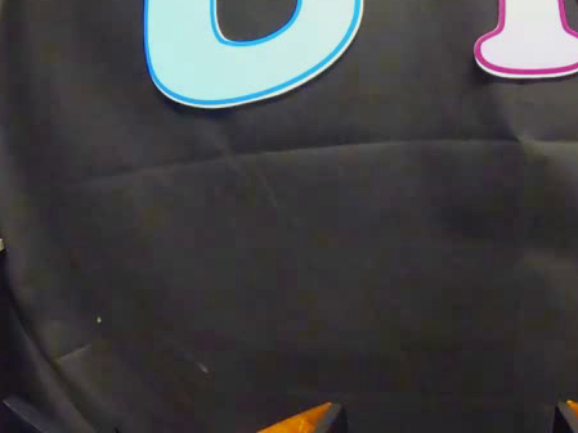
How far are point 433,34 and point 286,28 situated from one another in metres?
0.16

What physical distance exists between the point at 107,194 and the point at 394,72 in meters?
0.45

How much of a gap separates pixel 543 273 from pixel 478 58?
0.909 feet

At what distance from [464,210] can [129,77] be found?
1.583 feet

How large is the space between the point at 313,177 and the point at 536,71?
26.8 cm

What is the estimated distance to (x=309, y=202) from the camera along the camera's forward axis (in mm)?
476

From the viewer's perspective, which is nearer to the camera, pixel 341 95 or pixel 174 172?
pixel 341 95

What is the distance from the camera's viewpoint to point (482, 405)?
0.47 metres

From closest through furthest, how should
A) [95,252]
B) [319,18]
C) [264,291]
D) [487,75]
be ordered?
[487,75] → [319,18] → [264,291] → [95,252]

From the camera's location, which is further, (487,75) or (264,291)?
(264,291)

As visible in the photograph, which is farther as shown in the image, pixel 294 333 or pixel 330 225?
pixel 294 333

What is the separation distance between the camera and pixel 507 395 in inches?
17.60

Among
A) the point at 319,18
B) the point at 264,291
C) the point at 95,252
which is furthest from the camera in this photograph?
the point at 95,252

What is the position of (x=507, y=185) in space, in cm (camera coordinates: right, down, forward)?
(21.8, -4.0, 38.5)

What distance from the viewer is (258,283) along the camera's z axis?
0.54 meters

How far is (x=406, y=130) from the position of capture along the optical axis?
1.352 feet

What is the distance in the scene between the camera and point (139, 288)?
63.1cm

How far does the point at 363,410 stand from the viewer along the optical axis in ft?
1.76

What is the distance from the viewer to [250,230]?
0.52m

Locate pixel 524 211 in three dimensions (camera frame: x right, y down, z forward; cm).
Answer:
(23.9, -1.0, 38.5)

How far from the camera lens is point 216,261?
55.1cm

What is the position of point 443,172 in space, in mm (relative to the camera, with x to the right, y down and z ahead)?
(155, -53, 409)

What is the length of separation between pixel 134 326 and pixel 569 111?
0.72 metres
